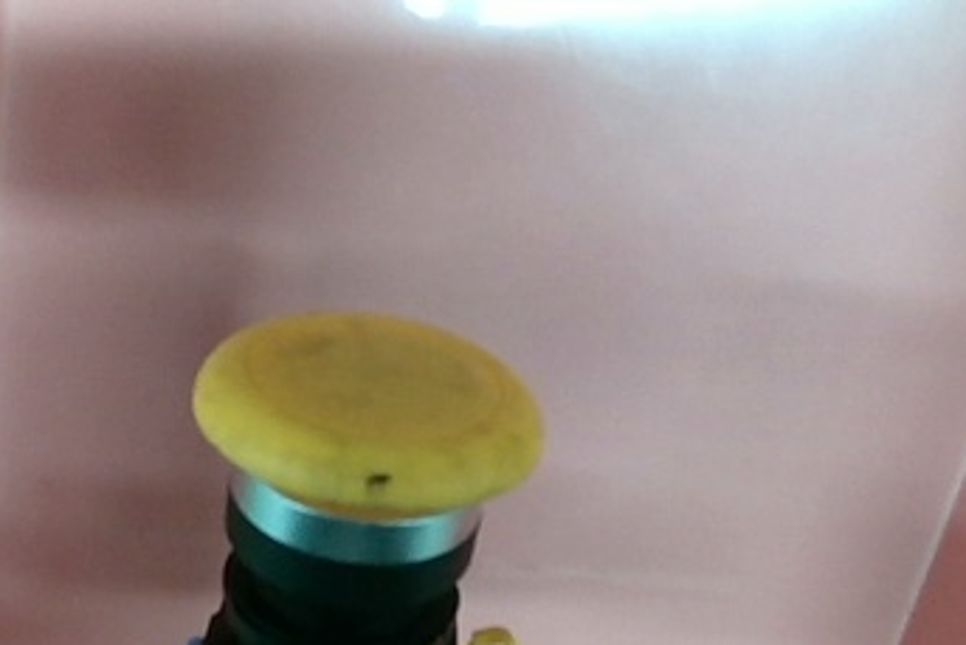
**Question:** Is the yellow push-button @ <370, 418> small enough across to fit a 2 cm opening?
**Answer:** no

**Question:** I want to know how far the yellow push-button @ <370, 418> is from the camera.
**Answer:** 11.8 cm

